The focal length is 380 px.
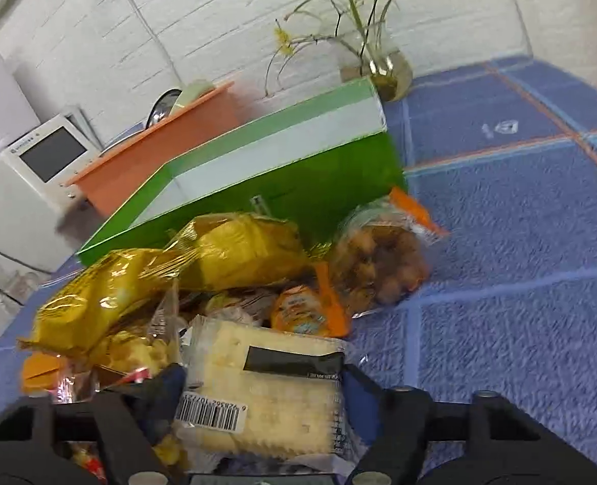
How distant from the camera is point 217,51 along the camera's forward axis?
68.1 centimetres

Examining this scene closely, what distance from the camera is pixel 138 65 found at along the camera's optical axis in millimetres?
723

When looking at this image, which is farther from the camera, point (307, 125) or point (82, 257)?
point (307, 125)

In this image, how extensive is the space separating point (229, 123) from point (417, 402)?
62.9 centimetres

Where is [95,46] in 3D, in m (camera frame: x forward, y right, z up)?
(0.705, -0.451, 0.467)

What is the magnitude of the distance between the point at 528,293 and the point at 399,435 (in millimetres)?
133

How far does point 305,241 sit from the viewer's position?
26.3cm

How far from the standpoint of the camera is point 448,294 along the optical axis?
18.7 centimetres

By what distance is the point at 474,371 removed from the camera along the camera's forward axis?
0.14m

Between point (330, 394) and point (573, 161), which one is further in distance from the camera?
point (573, 161)

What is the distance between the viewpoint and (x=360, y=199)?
0.24m

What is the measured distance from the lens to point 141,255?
0.18 metres

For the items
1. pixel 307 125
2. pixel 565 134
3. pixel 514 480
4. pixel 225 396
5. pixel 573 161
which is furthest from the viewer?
pixel 307 125

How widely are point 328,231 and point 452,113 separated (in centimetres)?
26.0

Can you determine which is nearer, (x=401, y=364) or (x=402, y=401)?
(x=402, y=401)

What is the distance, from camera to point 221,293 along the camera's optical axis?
201 mm

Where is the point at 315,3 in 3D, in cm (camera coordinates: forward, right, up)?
(58.6, 3.9, 42.9)

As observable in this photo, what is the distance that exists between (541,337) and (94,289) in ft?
0.70

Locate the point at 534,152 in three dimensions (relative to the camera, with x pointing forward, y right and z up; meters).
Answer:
(0.262, 0.193, 0.077)

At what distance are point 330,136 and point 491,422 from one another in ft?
1.28

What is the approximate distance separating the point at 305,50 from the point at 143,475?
0.72m

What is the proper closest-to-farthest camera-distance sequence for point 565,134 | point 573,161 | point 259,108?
point 573,161, point 565,134, point 259,108

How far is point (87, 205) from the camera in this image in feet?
2.63
